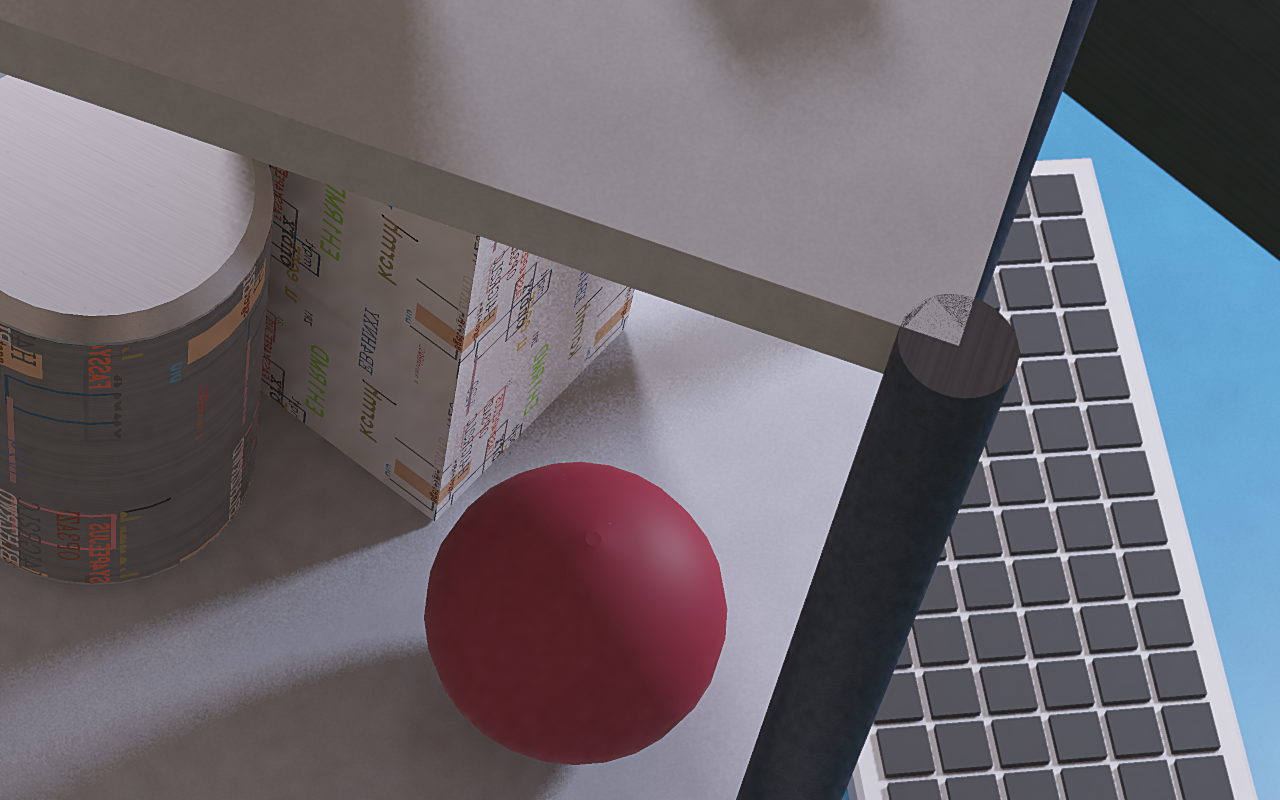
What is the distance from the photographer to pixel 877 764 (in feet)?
3.74

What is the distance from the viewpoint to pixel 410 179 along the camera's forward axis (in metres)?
0.55

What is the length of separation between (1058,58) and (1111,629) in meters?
0.39

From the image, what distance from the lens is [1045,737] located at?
1151mm

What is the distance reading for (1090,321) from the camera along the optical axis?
123.8 centimetres

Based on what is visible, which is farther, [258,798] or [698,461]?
[698,461]

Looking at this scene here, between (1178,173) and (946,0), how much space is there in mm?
937

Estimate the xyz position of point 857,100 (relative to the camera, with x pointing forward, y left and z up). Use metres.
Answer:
(0.564, -0.034, 0.047)

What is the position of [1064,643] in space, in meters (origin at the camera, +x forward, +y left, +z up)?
(1.170, -0.138, -0.079)

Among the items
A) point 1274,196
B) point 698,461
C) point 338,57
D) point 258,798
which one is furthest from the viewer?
point 1274,196

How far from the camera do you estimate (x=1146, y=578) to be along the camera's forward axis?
118.7 centimetres

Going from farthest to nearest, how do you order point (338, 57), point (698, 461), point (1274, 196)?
point (1274, 196) → point (698, 461) → point (338, 57)

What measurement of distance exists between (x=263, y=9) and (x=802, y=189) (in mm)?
88

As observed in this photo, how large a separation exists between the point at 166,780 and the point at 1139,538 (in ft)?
1.58

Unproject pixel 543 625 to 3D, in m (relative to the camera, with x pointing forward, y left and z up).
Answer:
(0.762, 0.020, -0.048)

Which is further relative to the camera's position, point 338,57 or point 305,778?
point 305,778

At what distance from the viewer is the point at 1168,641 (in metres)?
1.18

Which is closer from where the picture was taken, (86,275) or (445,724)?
(86,275)

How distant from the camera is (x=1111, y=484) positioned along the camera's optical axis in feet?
3.95

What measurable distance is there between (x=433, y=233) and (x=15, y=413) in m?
0.10

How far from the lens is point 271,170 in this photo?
0.78 m

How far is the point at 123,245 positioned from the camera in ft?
2.42

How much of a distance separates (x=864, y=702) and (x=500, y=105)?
5.26 inches
